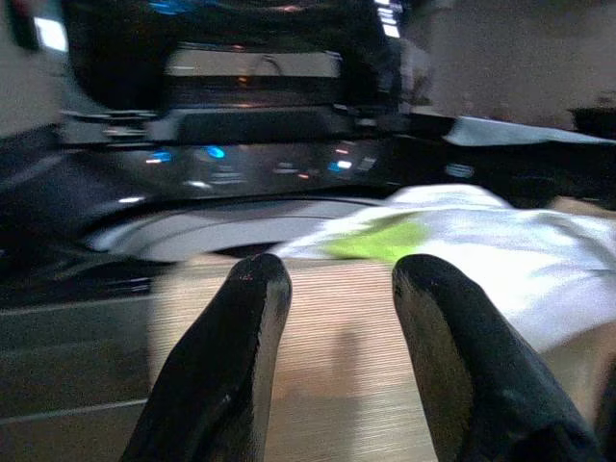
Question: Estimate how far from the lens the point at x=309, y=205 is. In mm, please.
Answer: 669 millimeters

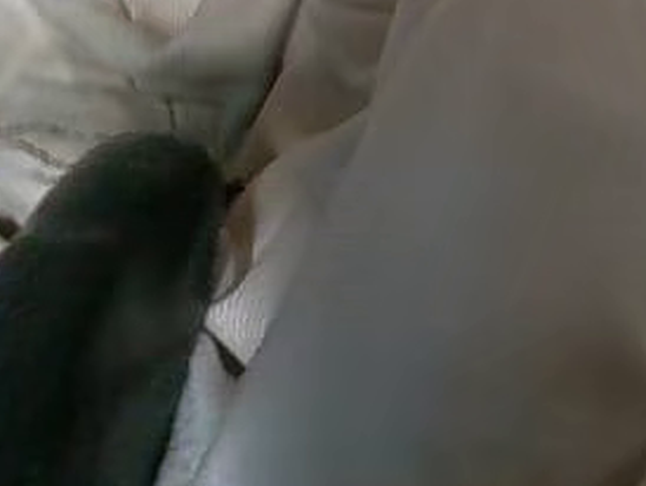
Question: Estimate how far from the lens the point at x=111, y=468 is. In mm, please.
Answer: 73 millimeters

